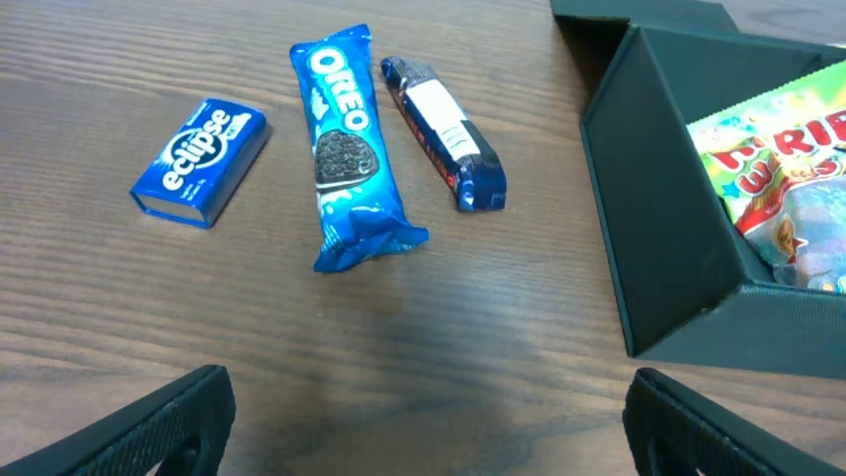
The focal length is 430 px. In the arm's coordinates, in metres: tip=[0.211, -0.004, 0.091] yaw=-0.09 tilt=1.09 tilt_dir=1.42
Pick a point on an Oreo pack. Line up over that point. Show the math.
Oreo pack: pixel (368, 230)
Spot straight below the gripper: (393, 463)
Gap right in the picture ≈ -0.019 m
Gap up in the picture ≈ 0.094 m
Picture right, in the arm's axes = (cos(yaw), sin(yaw)) = (cos(-0.09), sin(-0.09)) = (0.996, -0.090)
Picture up, in the arm's axes = (-sin(yaw), cos(yaw)) = (0.090, 0.996)
Move = gap right · picture right + gap up · picture up = -0.019 · (0.996, -0.090) + 0.094 · (0.090, 0.996) = (-0.010, 0.095) m
New position = tip + move = (0.211, -0.004) + (-0.010, 0.095) = (0.201, 0.091) m
Length of the move = √((-0.010)² + 0.095²) = 0.096 m
Lined up before moving (within 0.02 m)? 0.096 ≥ 0.02, so no
